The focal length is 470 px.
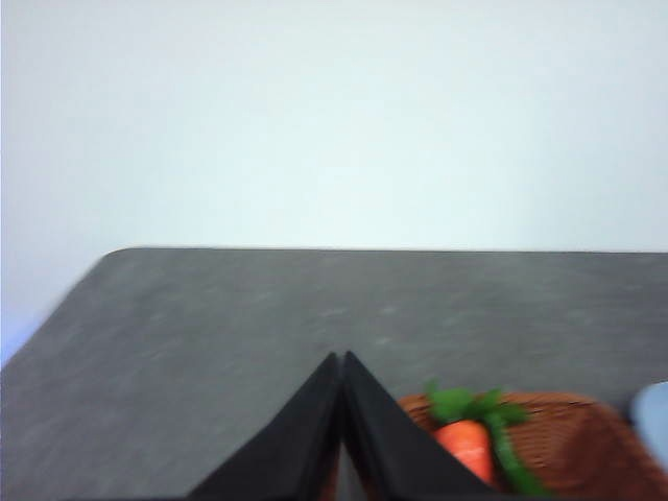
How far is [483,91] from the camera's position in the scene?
29.30 inches

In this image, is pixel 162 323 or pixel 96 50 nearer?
pixel 162 323

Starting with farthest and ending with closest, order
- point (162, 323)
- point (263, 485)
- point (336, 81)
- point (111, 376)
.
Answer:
point (336, 81) → point (162, 323) → point (111, 376) → point (263, 485)

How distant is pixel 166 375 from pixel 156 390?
2.5cm

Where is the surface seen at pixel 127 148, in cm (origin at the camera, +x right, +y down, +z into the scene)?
(-34.2, -15.8, 74.3)

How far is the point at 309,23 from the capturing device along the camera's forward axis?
0.687 metres

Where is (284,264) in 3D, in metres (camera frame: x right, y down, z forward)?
(-0.105, 0.025, 0.791)

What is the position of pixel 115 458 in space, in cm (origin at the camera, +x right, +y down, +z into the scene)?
(-20.6, 18.6, 42.4)

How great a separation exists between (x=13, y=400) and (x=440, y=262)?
2.027 feet

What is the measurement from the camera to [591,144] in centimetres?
79.2

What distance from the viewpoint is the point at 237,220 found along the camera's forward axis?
80.7cm

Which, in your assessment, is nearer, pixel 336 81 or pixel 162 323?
pixel 162 323

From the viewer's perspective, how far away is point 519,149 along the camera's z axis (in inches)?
31.08

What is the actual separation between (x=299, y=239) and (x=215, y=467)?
18.09 inches

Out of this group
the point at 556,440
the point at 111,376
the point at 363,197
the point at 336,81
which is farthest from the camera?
the point at 363,197

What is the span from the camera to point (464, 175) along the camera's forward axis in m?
0.802

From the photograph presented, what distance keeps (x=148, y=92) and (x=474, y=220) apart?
56.7 centimetres

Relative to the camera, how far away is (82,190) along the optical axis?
2.512ft

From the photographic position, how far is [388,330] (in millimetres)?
623

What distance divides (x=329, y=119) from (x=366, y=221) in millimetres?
186

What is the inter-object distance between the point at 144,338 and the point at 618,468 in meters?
0.513

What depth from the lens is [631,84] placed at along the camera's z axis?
757mm

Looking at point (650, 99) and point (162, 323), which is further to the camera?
point (650, 99)
